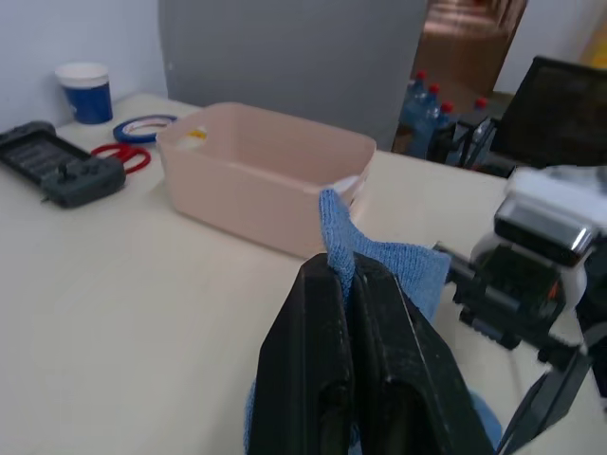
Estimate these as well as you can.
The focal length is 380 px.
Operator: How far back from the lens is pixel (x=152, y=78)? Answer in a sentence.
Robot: I'd estimate 81.8 centimetres.
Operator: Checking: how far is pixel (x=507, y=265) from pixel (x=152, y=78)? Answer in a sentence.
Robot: I get 82.9 centimetres.
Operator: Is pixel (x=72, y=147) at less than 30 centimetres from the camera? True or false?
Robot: False.
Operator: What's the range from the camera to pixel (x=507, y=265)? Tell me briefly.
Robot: 21.9 centimetres from the camera.
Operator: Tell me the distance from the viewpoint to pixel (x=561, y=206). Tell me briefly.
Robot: Somewhere near 18.1 centimetres.
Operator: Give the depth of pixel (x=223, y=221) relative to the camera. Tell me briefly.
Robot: Roughly 43.3 centimetres.
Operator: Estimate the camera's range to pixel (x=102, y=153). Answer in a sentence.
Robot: The camera is 58.1 centimetres from pixel (x=102, y=153).
